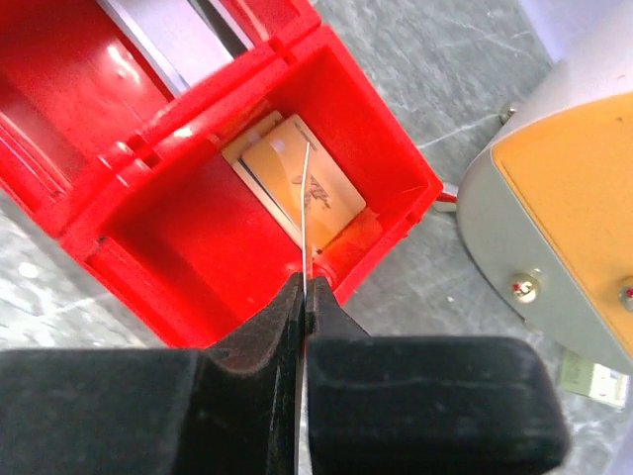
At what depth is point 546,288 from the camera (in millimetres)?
284

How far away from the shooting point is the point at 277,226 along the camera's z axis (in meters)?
0.273

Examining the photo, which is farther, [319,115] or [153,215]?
[319,115]

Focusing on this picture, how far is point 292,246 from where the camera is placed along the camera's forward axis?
27.7cm

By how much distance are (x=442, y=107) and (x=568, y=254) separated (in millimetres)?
171

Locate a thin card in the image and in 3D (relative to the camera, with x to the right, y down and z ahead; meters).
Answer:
[306, 218], at (-0.013, -0.012, 0.277)

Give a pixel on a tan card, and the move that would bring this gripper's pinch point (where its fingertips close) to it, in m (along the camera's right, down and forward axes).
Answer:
(321, 188), offset (0.002, -0.050, 0.135)

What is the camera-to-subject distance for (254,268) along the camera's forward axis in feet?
0.868

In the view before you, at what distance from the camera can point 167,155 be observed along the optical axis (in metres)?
0.174

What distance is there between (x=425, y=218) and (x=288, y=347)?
0.884 ft

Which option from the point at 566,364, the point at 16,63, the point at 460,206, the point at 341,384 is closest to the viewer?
the point at 341,384

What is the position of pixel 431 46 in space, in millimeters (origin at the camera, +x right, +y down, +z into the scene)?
(97, -170, 349)

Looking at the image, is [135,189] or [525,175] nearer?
[135,189]

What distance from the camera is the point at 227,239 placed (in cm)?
25.8

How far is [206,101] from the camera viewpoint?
0.185 m

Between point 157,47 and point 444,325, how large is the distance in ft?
0.964

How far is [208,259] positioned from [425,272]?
176 mm

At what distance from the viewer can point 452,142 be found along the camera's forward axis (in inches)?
13.78

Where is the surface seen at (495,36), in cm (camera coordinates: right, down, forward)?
(17.0, -19.8, 38.3)
